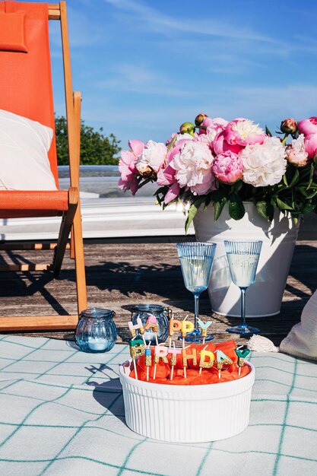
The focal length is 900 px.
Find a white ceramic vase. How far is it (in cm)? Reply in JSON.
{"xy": [267, 263], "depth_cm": 199.6}
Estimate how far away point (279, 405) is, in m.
1.45
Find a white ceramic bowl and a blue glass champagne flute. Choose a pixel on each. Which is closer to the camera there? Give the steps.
White ceramic bowl: pixel (186, 407), depth ≈ 132.5 cm
Blue glass champagne flute: pixel (243, 275), depth ≈ 188.5 cm
Compare the depths: 132.5 < 188.5
Answer: white ceramic bowl
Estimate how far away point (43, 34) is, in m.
2.52
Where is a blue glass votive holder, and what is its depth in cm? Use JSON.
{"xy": [96, 330], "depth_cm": 177.4}
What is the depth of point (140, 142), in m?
2.05
